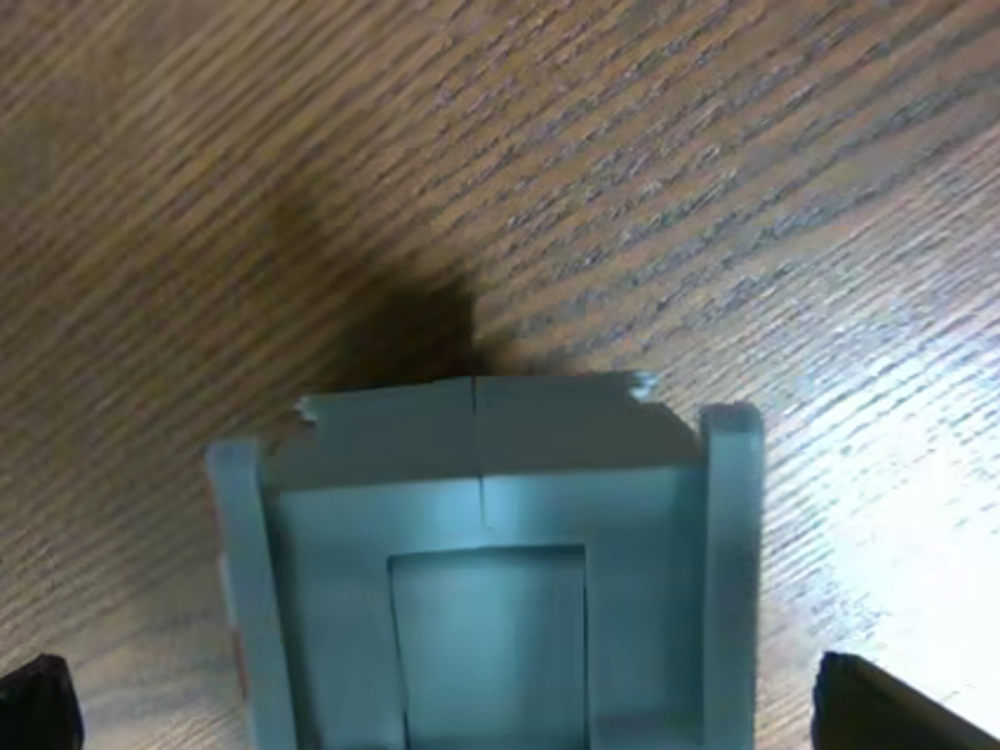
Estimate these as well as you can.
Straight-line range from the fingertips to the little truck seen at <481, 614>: 3.0 centimetres.
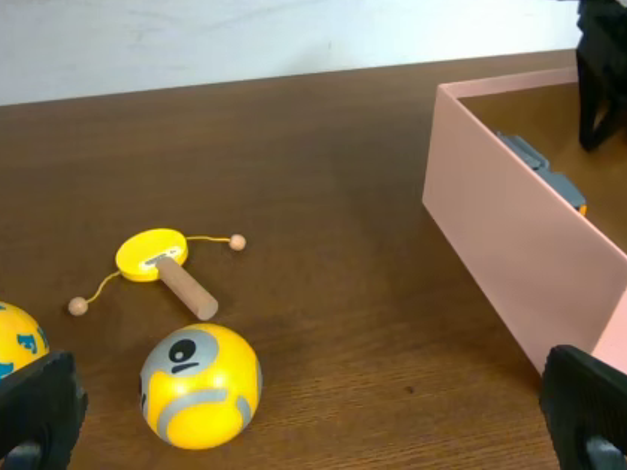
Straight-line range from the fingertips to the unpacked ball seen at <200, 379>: 13.3 centimetres.
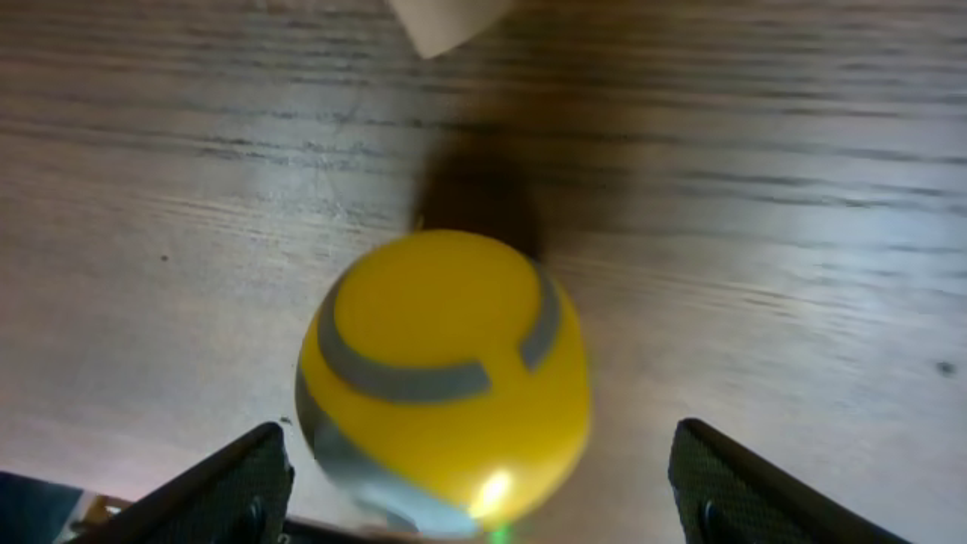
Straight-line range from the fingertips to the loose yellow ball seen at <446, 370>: 2.9 centimetres.
